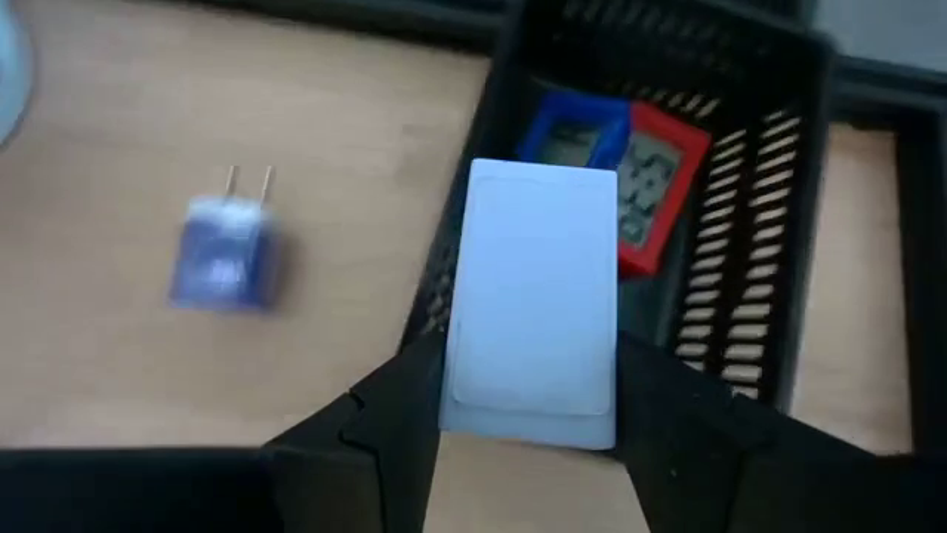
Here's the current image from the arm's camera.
I'd like to know the width of the flat white block. Measure in centimeters. Just the number. Answer: 3.3
Need the farther of the flat white block and the small blue plug from the camera. Answer: small blue plug
how far away is the flat white block @ (540, 302) from the small blue plug @ (222, 255)
Measure in centimeters. Just the number. Answer: 11.1
I need the length of the flat white block. Measure in centimeters. Just the number. Answer: 5.8
